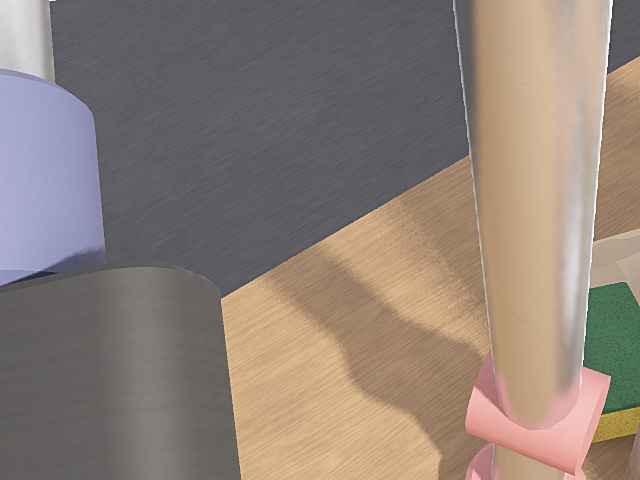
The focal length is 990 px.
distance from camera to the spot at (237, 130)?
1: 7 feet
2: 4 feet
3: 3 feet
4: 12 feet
1
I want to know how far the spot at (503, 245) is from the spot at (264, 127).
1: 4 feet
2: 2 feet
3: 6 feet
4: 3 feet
3
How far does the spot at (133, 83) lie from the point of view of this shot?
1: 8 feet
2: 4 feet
1
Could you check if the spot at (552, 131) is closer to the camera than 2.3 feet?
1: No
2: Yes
2
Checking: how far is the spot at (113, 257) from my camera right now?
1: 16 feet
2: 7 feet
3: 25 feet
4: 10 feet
2
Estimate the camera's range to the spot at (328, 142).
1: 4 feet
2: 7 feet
2
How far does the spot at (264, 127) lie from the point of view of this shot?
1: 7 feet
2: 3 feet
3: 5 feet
1
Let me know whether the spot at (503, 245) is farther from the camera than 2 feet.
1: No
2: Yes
1
